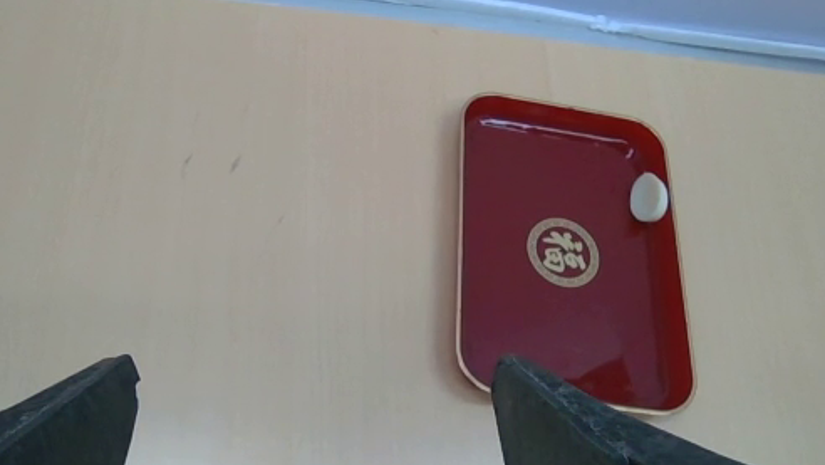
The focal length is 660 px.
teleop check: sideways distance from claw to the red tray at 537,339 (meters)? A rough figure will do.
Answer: right: 0.14
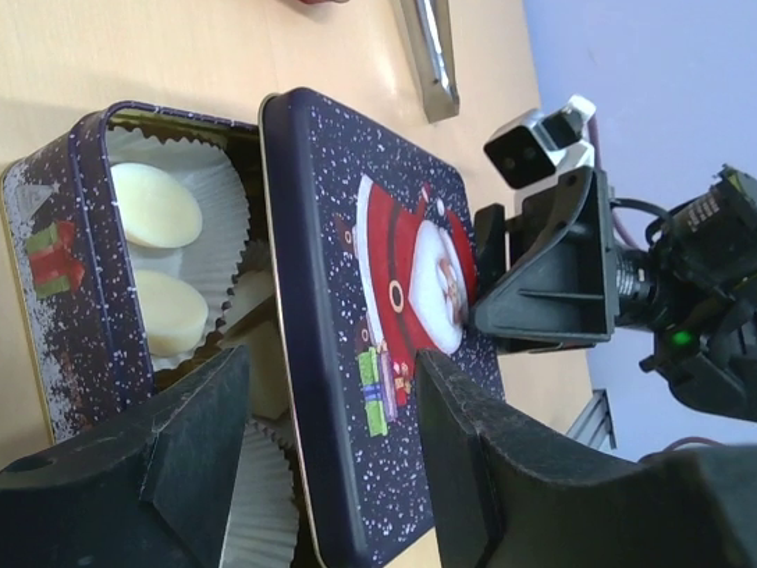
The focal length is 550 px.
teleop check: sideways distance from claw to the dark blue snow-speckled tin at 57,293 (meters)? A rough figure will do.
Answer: left: 0.08
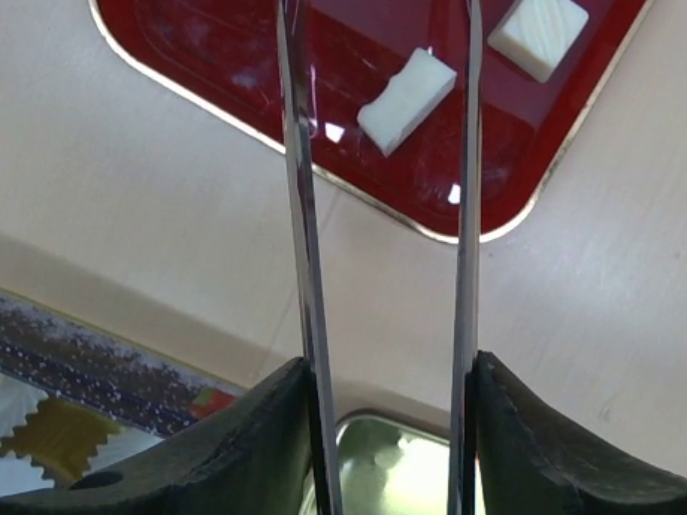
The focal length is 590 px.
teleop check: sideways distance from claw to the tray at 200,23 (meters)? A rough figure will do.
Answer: left: 0.07
